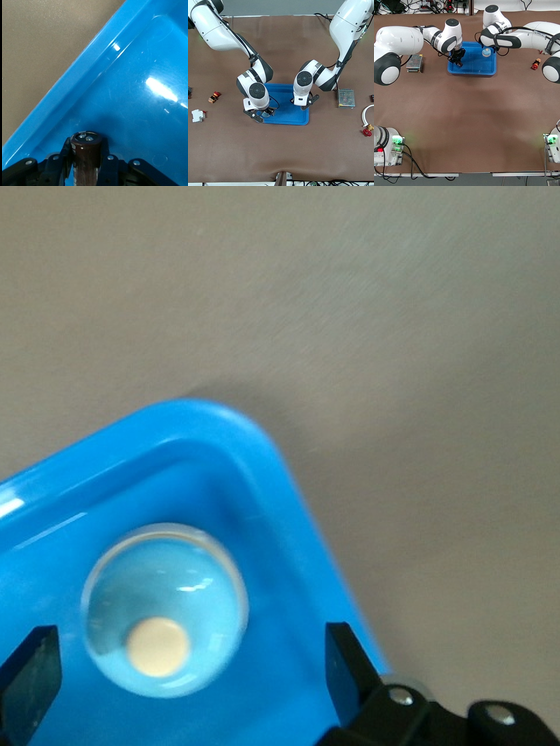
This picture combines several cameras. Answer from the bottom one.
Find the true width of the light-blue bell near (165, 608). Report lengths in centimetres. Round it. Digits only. 6
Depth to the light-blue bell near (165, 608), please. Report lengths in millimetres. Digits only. 153
